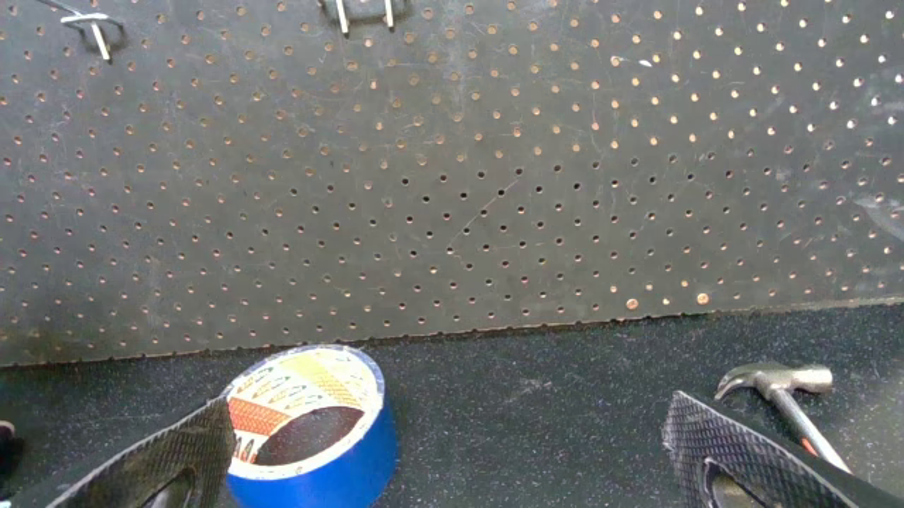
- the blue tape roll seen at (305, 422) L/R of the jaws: Left
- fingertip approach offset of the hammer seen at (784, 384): 5.1 in
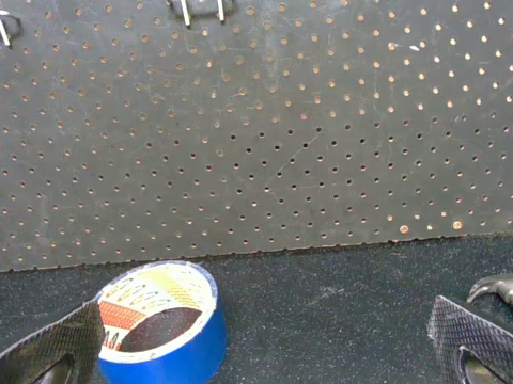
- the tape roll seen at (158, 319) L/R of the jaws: Left
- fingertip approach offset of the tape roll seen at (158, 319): 5.2 in
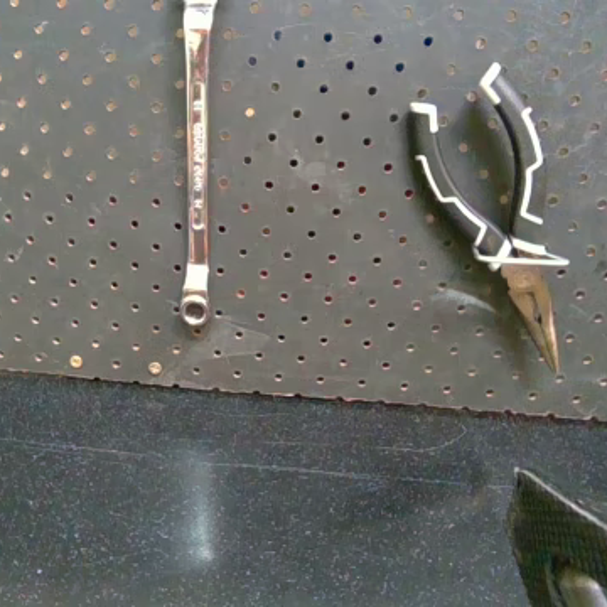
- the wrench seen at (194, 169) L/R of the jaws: Left
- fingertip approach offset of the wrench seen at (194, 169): 9.2 in
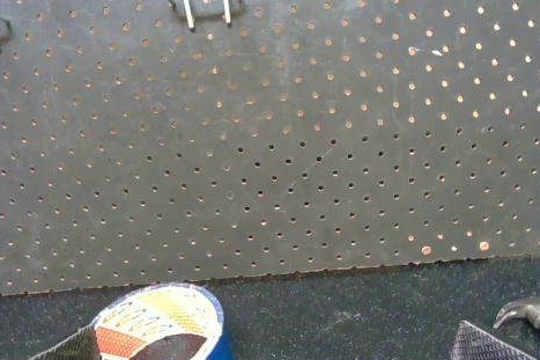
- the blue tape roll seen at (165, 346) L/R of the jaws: Left
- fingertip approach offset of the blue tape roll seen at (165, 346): 5.2 in
